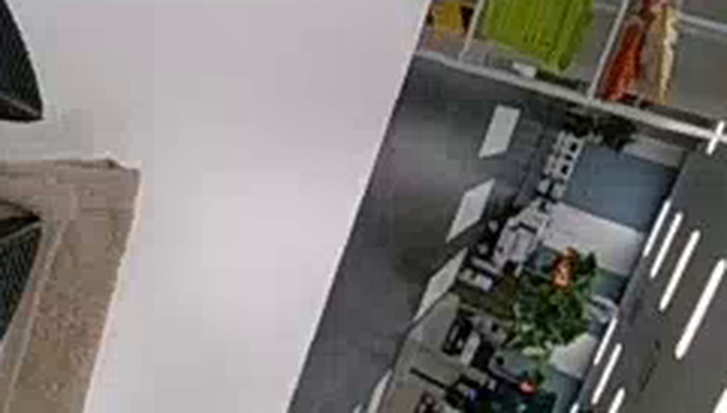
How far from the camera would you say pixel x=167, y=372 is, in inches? 15.7 in
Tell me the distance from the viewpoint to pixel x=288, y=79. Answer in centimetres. 39.0 cm
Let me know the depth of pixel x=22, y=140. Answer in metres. 0.216 m
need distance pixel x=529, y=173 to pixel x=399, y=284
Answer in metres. 6.676 m
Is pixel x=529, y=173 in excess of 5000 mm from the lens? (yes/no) yes
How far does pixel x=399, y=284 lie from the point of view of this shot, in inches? 221.4 in
